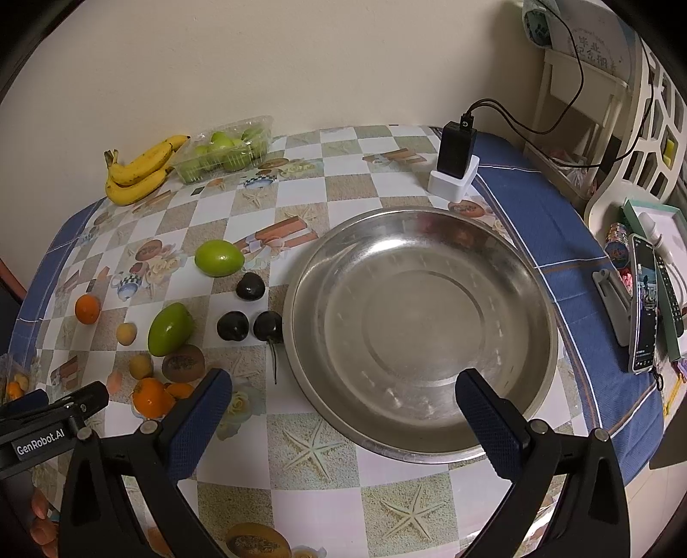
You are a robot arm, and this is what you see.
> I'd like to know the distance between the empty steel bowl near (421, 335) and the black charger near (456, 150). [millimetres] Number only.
225
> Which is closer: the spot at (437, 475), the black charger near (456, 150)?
spot at (437, 475)
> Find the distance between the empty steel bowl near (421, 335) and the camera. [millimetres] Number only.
215
